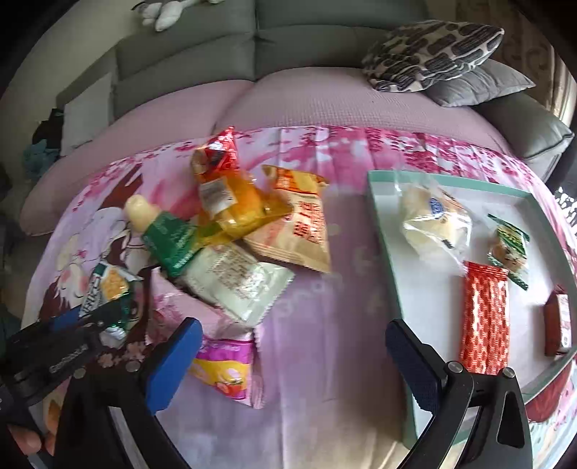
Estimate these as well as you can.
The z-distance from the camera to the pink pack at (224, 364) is 112 mm.
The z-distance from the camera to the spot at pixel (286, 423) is 115 mm.
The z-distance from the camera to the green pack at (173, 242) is 164 mm.
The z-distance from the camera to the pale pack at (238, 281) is 156 mm.
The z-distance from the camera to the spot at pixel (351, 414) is 115 mm.
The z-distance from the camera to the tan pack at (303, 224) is 159 mm.
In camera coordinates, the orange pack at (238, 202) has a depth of 149 mm.
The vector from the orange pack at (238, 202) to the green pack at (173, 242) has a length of 67 mm.
